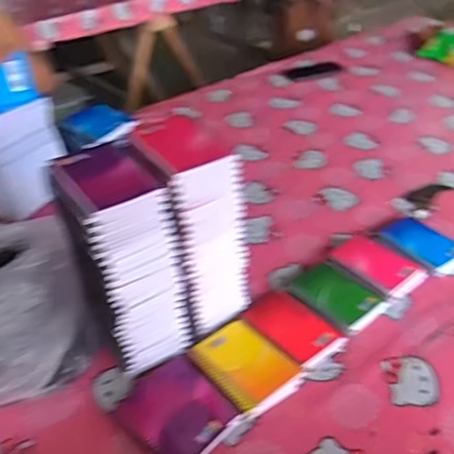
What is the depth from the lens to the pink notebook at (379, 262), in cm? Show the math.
Edge pixels: (341, 243), (415, 289)
Real size parallel to the image plane ≈ 14.1 cm
Size in pixels = √((415 − 341)² + (289 − 243)²) = 87 px
Focal length ≈ 550 px
Distance = focal length × real size / size in pixels = 550 × 14.1 / 87 = 89.1 cm
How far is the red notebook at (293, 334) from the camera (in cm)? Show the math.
Edge pixels: (258, 298), (328, 354)
Real size parallel to the image plane ≈ 13.1 cm
Size in pixels = √((328 − 258)² + (354 − 298)²) = 90 px
Distance = focal length × real size / size in pixels = 550 × 13.1 / 90 = 80.1 cm
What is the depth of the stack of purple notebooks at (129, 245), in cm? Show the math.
Edge pixels: (95, 147), (164, 360)
Real size parallel to the image plane ≈ 28.4 cm
Size in pixels = √((164 − 95)² + (360 − 147)²) = 224 px
Distance = focal length × real size / size in pixels = 550 × 28.4 / 224 = 69.7 cm
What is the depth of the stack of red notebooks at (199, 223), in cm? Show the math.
Edge pixels: (172, 115), (240, 313)
Real size parallel to the image plane ≈ 28.9 cm
Size in pixels = √((240 − 172)² + (313 − 115)²) = 209 px
Distance = focal length × real size / size in pixels = 550 × 28.9 / 209 = 76.1 cm
